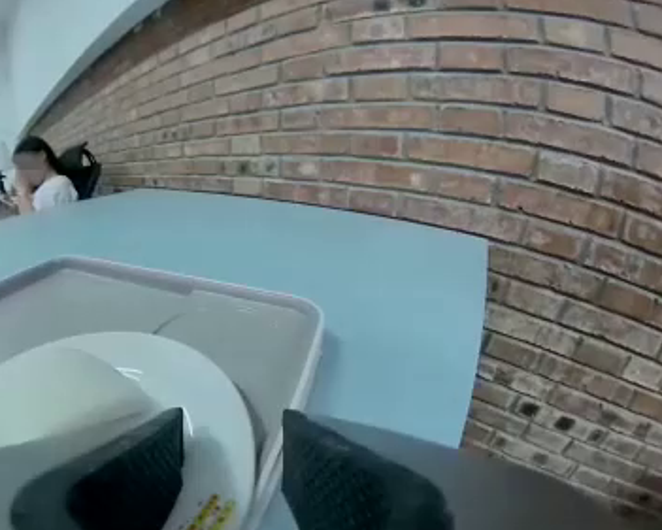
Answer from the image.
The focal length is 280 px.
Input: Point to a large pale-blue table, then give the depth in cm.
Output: (383, 274), 35.5 centimeters
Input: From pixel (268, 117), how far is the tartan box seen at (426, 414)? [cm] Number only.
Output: No tartan box visible
